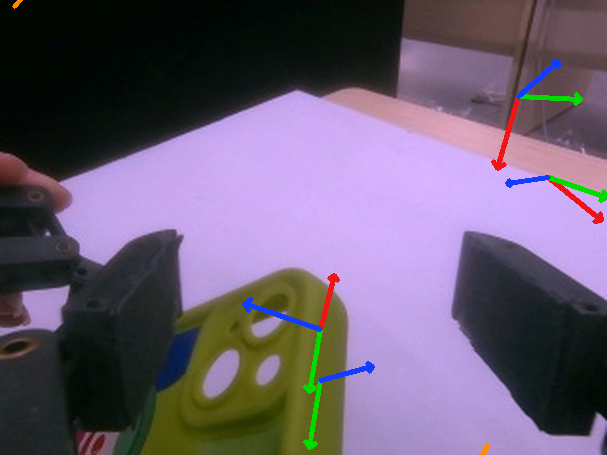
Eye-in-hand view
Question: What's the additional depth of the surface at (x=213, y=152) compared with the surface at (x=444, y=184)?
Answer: The depth offset of the surface at (x=213, y=152) relative to the surface at (x=444, y=184) is 8.7 cm.

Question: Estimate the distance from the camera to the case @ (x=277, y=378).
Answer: From the viewpoint of this photo, the case @ (x=277, y=378) is 8.5 cm away.

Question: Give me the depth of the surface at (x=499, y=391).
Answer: Relative to the camera, the surface at (x=499, y=391) sits at a depth of 20.7 cm.

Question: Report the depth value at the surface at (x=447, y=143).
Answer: The distance between the camera and the surface at (x=447, y=143) comes out to 44.7 cm.

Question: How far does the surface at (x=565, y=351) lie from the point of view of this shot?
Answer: The depth of the surface at (x=565, y=351) is 6.6 cm.

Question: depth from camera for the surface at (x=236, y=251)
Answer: The depth at the surface at (x=236, y=251) is 30.9 cm.

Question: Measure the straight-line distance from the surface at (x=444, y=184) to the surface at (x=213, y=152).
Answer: The estimated distance from the surface at (x=213, y=152) to the surface at (x=444, y=184) is 23.7 cm.

